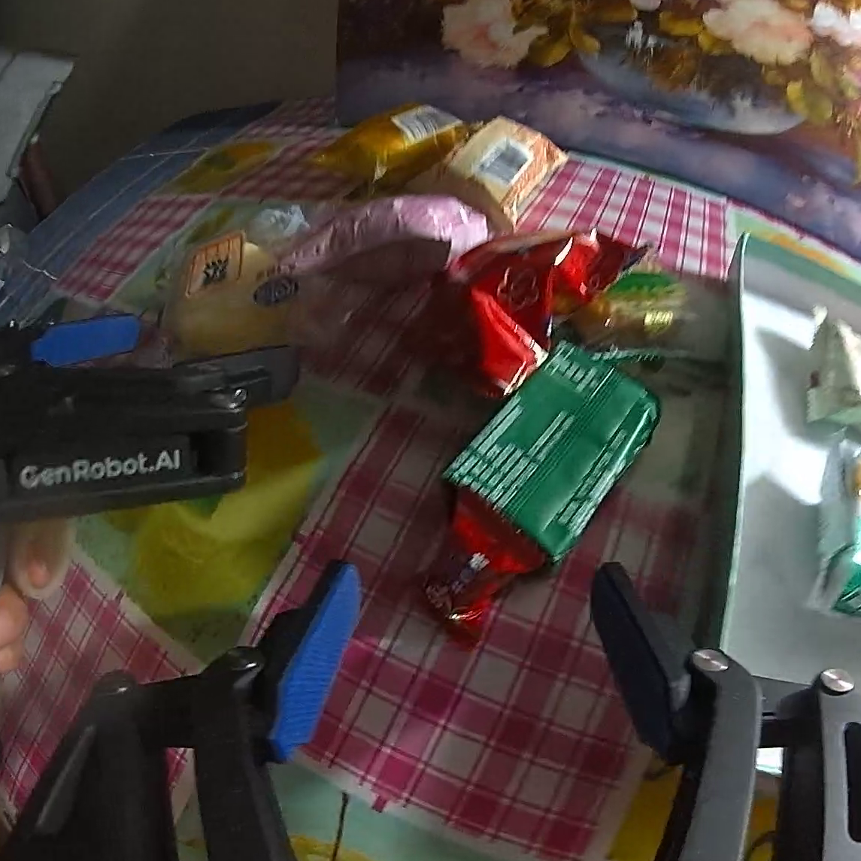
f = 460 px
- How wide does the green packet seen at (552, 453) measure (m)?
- Just about 0.040 meters.
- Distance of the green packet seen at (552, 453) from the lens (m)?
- Maybe 0.133 meters.
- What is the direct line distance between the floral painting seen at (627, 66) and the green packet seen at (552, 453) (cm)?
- It's about 30.9 centimeters.
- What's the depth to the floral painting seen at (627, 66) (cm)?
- Around 23.6 centimeters.
